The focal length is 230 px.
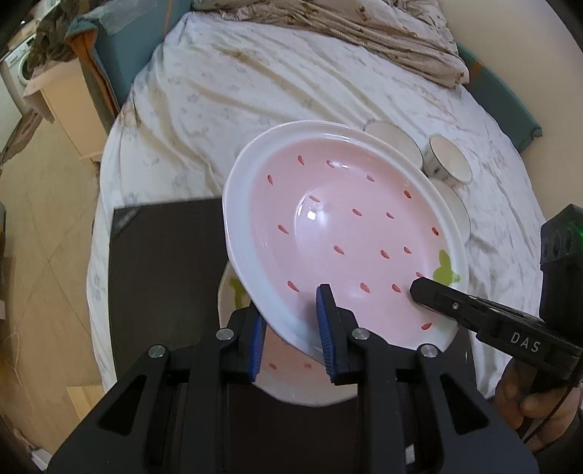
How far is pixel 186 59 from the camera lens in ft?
1.210

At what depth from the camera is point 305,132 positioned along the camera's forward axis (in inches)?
6.24

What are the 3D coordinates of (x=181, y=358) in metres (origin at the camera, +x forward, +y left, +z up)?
(0.066, 0.039, -0.043)

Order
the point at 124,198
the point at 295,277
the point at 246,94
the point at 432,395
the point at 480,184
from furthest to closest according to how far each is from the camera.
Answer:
the point at 480,184
the point at 246,94
the point at 124,198
the point at 295,277
the point at 432,395

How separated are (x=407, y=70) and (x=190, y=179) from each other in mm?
885

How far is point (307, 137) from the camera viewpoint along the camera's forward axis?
159mm

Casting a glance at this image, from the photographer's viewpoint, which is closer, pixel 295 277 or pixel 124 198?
pixel 295 277

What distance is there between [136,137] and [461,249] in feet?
1.446

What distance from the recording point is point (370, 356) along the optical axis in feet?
0.209

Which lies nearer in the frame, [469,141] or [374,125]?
[374,125]

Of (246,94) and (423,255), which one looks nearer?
(423,255)

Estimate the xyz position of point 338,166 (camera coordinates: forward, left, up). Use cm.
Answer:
(17.4, -3.7, 5.6)

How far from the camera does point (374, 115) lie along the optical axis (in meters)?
0.410

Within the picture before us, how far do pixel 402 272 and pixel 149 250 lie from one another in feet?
0.854

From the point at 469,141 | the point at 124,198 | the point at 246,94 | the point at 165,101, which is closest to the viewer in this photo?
the point at 124,198

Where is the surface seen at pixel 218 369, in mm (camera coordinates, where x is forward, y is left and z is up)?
(59, 22, -41)

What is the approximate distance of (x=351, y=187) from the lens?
0.175 metres

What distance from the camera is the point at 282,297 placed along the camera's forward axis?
0.361 ft

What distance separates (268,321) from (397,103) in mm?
566

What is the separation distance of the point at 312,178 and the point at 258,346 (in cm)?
12.2

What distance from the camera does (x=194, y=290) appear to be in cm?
22.7

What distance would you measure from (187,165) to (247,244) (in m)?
0.229

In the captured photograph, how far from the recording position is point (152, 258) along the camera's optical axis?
22.7 centimetres
